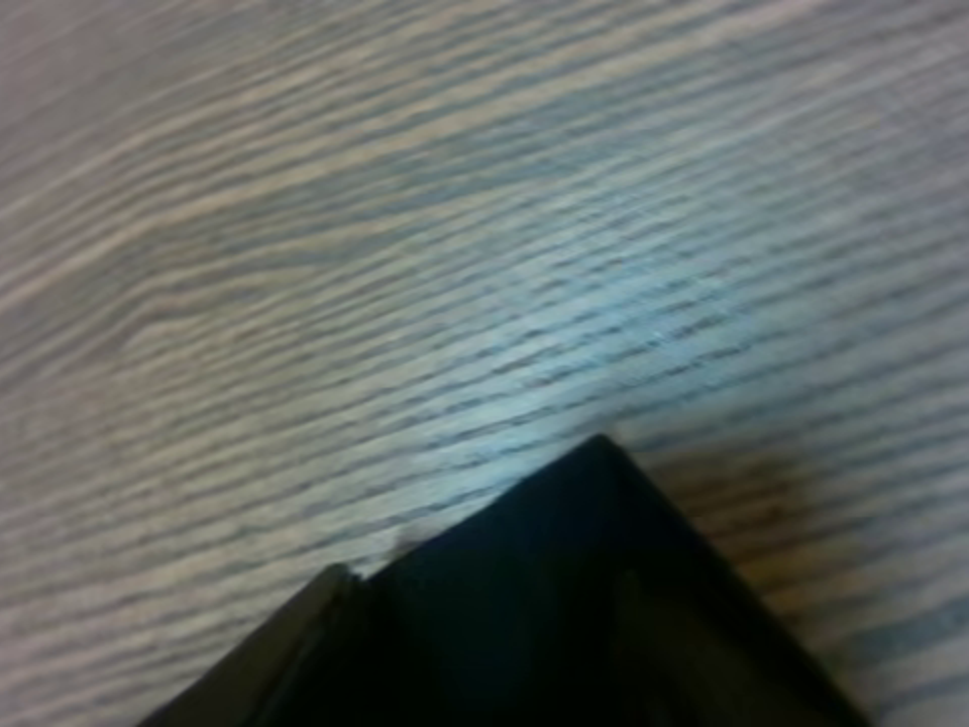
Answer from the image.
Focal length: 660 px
Horizontal alignment with the smeared black cloth garment at (628, 608) requires moving which way, left or right? Answer: Right
